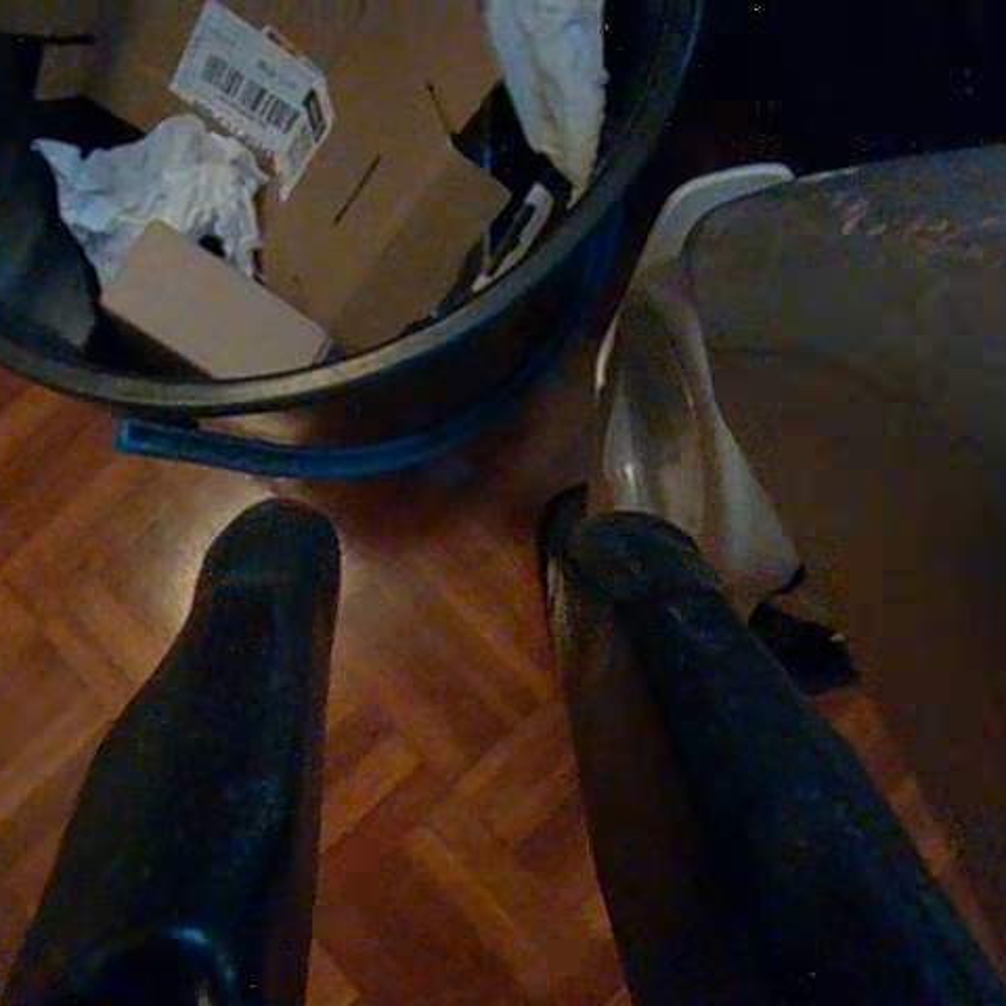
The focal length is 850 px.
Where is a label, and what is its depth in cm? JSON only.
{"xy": [250, 80], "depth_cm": 36.6}
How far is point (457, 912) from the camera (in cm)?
47.3
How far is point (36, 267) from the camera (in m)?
0.354
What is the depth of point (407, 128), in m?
0.305
